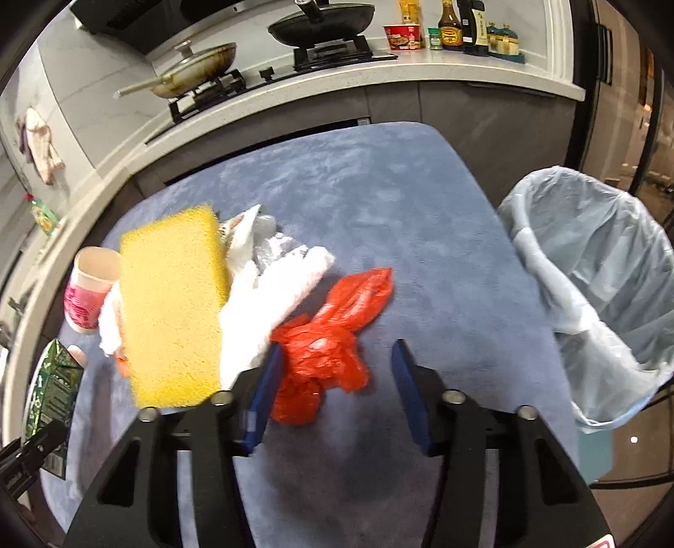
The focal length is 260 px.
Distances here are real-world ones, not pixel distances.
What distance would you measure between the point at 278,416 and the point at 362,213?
16.8 centimetres

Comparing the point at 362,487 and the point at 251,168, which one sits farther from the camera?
the point at 251,168

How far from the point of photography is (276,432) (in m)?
0.13

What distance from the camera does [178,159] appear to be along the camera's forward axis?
0.54 meters

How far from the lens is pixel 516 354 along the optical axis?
0.402 ft

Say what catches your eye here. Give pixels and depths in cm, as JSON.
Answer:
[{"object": "yellow sponge block", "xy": [172, 312], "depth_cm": 13.0}]

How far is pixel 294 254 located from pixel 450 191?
5.96 inches

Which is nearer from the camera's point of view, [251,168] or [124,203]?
[251,168]

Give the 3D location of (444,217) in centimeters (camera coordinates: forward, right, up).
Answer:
(19.6, 8.6, 5.4)

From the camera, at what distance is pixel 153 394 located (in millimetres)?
122

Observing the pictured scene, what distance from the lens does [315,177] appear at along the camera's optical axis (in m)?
0.27

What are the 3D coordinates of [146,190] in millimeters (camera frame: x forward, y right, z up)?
(598, -584, 282)

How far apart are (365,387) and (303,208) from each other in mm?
172

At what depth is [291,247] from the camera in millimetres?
195

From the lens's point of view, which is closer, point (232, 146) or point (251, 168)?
point (251, 168)

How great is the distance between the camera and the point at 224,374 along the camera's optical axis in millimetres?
109

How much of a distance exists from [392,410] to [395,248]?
11.3cm

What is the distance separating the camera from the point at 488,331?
135 mm
